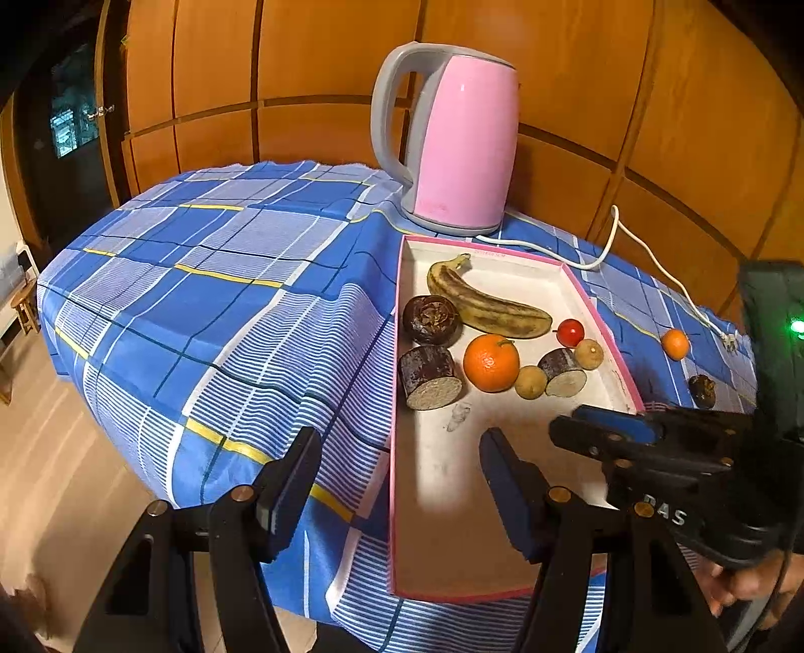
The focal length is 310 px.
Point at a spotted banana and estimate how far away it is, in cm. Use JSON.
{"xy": [490, 307], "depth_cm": 23.3}
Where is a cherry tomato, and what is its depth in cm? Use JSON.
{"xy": [571, 333], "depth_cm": 23.7}
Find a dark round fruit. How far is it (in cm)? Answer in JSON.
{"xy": [431, 319], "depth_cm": 22.1}
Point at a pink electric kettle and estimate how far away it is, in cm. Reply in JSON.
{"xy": [463, 136], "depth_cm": 27.6}
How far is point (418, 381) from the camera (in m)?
0.172
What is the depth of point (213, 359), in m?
0.199
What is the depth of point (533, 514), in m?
0.068
